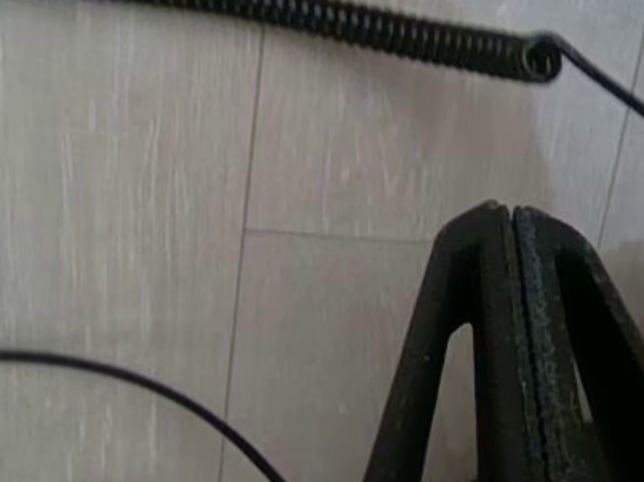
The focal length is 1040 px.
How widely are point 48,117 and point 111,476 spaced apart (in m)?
0.206

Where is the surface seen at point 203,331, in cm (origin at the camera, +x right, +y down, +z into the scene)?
(-6.3, 4.9, 56.9)

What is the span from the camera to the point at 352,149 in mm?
549

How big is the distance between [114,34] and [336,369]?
0.716ft

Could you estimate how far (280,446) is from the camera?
1.978 ft

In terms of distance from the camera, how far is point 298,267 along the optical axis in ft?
1.857

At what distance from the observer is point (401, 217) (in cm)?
56.6

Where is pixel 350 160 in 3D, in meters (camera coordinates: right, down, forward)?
(0.016, -0.042, 0.551)

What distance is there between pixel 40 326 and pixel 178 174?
0.354 ft

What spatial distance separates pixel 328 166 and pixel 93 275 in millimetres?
134

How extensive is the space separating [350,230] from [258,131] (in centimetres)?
7.4

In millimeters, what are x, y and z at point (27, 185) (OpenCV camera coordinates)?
(-143, -26, 526)

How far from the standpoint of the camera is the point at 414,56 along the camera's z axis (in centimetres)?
49.1

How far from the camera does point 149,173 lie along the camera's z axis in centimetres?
53.5

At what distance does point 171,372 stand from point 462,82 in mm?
222

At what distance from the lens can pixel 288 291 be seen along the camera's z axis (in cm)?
57.1

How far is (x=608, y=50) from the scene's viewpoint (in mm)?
550

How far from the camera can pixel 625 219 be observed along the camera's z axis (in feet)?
1.932
